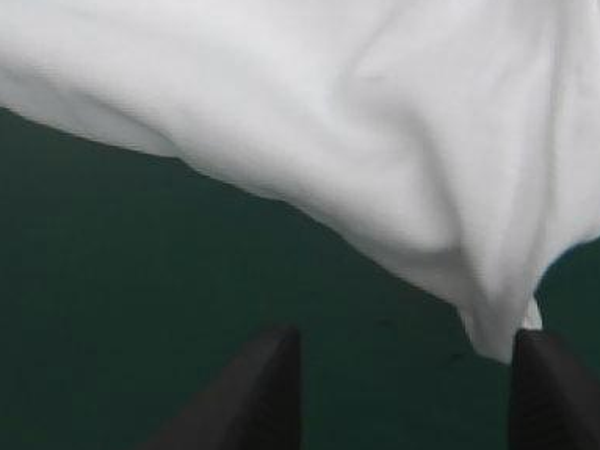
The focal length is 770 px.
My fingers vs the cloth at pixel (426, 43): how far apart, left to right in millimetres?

5 right

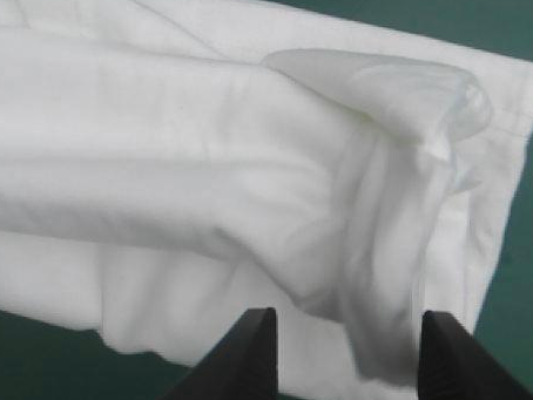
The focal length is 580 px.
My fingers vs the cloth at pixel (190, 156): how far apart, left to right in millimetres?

51 left

